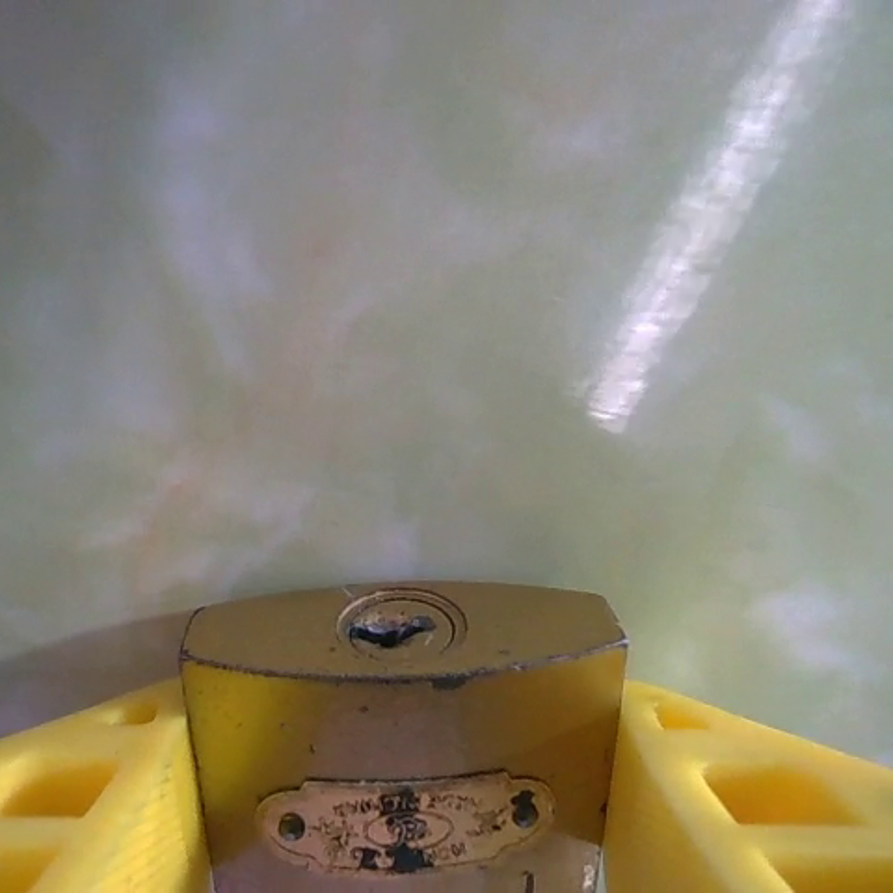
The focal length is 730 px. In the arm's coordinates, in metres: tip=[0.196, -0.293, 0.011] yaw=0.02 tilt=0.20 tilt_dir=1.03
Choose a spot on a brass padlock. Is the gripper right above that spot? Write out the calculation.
Brass padlock: at (402, 743)
Going straight down, the gripper lands at: (406, 674)
Gap right in the image ≈ -0.002 m
Gap up in the image ≈ 0.008 m (measured parallel to the ground, though from here the point appears below the landing spot)
Image right, in the arm's axes = (cos(yaw), sin(yaw)) = (cos(0.02), sin(0.02)) = (1.000, 0.020)
Image up, in the arm's axes = (-sin(yaw), cos(yaw)) = (-0.020, 1.000)
Move = gap right × image right + gap up × image up = -0.002 × (1.000, 0.020) + 0.008 × (-0.020, 1.000) = (-0.002, 0.008) m
New position = tip + move = (0.196, -0.293) + (-0.002, 0.008) = (0.194, -0.285) m
Distance to move = √((-0.002)² + 0.008²) = 0.008 m
Lined up (within 0.02 m)? 0.008 < 0.02, so yes
